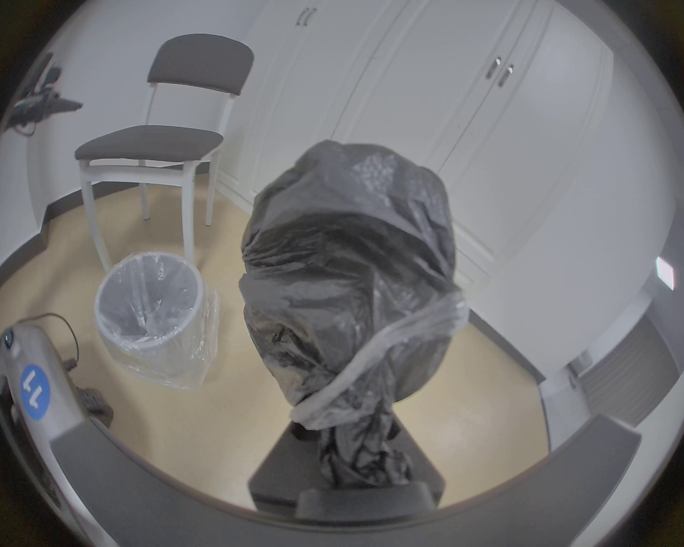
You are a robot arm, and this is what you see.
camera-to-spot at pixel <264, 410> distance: 0.394 m.
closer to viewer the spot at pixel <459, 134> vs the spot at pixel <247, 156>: The spot at pixel <459, 134>.
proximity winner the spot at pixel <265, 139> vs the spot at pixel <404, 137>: The spot at pixel <404, 137>.
